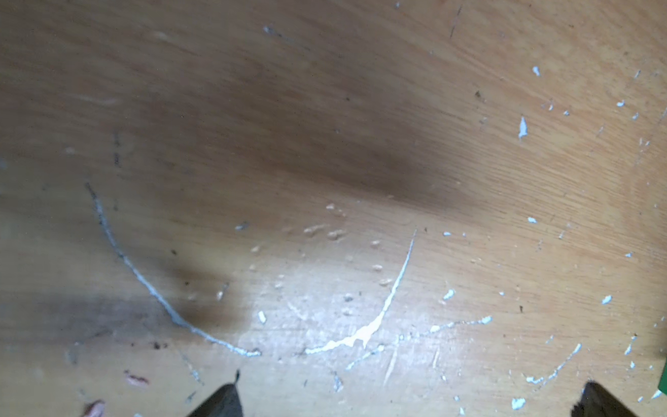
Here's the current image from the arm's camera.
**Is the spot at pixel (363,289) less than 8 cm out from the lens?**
no

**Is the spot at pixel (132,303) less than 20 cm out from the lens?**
yes

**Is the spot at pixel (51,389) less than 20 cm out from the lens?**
yes

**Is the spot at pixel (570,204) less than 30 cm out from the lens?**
yes

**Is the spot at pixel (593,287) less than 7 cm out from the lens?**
no

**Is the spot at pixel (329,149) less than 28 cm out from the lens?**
yes

